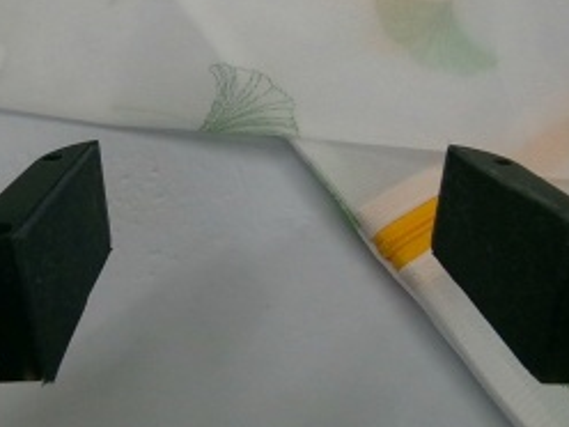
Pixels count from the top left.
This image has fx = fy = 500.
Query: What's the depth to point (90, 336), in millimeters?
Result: 130 millimeters
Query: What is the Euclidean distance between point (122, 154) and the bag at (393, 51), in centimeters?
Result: 10.4 centimeters
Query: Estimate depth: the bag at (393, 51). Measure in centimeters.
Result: 18.3 centimeters
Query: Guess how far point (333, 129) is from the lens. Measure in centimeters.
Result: 16.6 centimeters
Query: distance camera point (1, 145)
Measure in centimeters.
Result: 15.0 centimeters
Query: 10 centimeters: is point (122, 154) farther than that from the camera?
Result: Yep
